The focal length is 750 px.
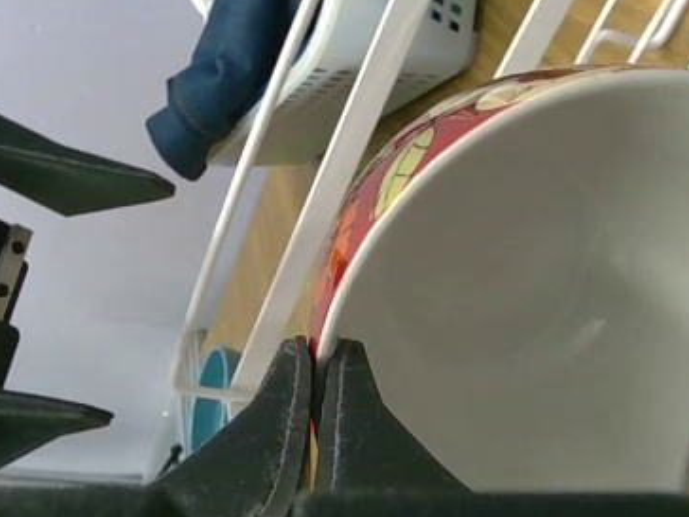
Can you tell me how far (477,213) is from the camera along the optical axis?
0.525 feet

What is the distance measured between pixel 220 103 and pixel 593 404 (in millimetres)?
331

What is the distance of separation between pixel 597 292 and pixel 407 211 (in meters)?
0.071

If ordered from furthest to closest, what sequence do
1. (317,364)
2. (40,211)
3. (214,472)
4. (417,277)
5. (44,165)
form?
(40,211), (44,165), (417,277), (317,364), (214,472)

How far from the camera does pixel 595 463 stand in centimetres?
17.5

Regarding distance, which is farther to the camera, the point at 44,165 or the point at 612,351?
the point at 44,165

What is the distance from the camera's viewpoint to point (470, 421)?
0.176m

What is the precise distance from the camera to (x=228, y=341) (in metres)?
0.816

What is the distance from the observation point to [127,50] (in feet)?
2.418

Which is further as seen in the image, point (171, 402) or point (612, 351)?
point (171, 402)

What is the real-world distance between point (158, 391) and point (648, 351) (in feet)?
3.040

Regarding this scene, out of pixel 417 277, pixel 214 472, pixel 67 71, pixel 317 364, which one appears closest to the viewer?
pixel 214 472

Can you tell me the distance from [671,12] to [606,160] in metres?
0.175

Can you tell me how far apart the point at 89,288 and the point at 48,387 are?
174mm

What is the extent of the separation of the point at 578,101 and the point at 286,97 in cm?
28.8

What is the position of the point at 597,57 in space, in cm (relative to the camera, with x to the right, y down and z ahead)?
(11.4, -9.0, 33.1)

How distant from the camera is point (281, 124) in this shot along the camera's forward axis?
1.596 feet

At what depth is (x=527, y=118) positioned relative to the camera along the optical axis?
0.131 metres

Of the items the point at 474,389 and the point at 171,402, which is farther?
the point at 171,402

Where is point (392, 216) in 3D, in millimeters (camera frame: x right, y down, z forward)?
(8, -7, 127)

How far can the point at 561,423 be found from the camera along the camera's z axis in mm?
179

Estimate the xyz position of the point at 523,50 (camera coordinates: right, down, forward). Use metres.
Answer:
(0.071, -0.082, 0.291)

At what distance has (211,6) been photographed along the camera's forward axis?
0.648 meters
